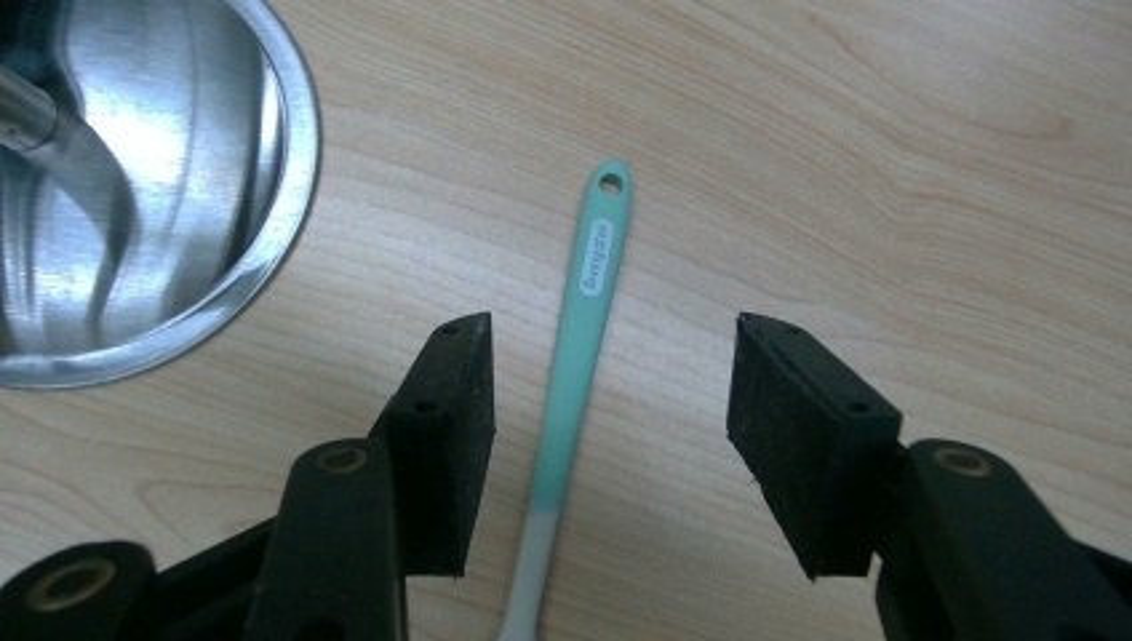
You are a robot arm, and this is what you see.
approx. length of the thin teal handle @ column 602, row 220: 108mm
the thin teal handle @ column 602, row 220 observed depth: 178mm
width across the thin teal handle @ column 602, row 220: 13mm
